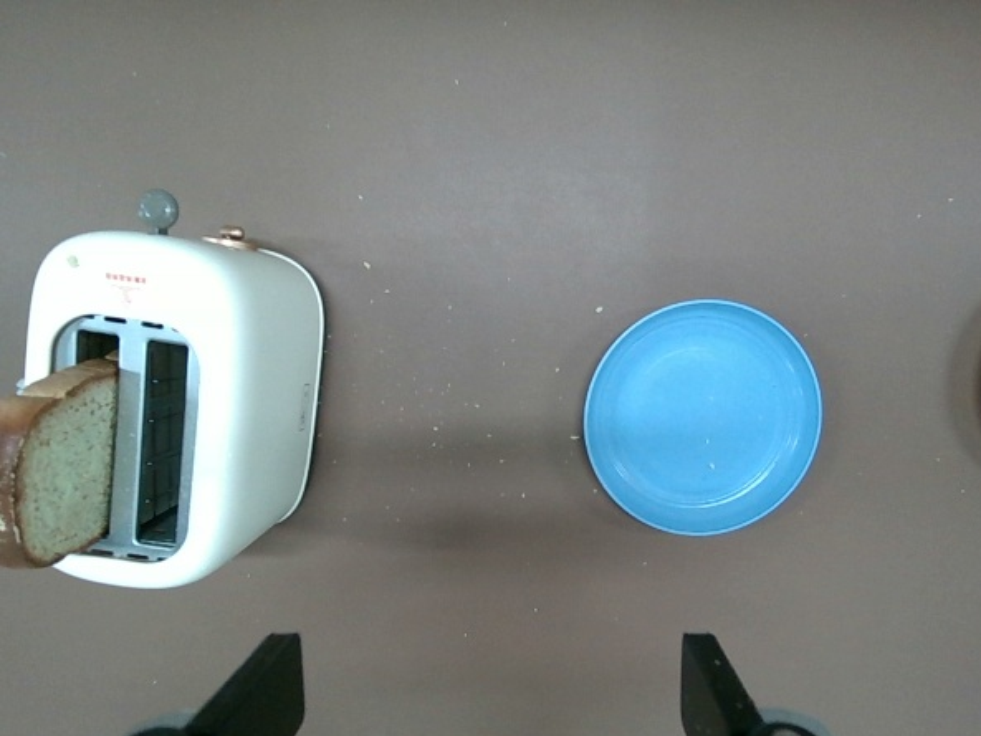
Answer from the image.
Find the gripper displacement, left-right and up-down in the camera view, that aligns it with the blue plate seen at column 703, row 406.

Right: 15.3 cm, up: 2.7 cm.

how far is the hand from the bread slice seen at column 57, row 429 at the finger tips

Approximately 30.6 cm.

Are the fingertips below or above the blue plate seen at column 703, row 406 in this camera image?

Below.

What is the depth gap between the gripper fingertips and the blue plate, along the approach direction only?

Approximately 38.6 cm.

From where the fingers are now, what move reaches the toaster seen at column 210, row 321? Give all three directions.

Left: 18.3 cm, up: 9.2 cm, forward: 22.3 cm.

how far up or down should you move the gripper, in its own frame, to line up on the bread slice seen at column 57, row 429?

Up: 3.3 cm.

